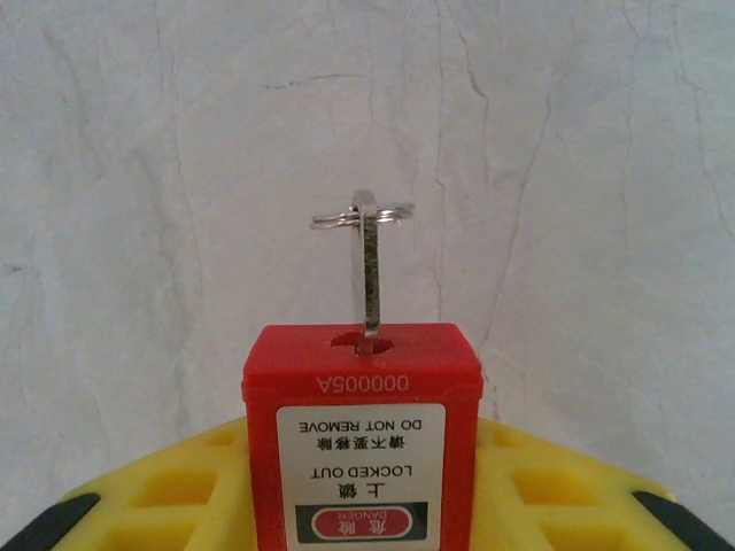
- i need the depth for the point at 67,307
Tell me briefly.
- In camera coordinates, the point at 67,307 has a depth of 0.207 metres.
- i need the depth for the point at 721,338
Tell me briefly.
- In camera coordinates, the point at 721,338 has a depth of 0.132 metres.
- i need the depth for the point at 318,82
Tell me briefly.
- In camera coordinates, the point at 318,82 has a depth of 0.180 metres.
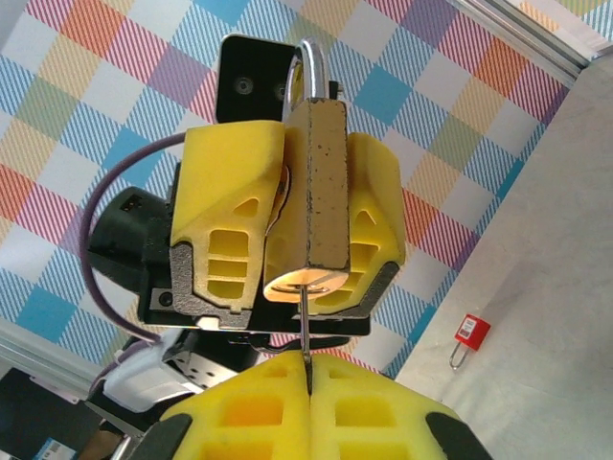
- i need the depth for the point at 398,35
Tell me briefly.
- In camera coordinates, the point at 398,35 has a depth of 0.725 metres.
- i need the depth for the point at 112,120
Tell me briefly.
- In camera coordinates, the point at 112,120 has a depth of 0.699 metres.
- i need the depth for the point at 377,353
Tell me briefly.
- In camera coordinates, the point at 377,353 has a depth of 0.785 metres.
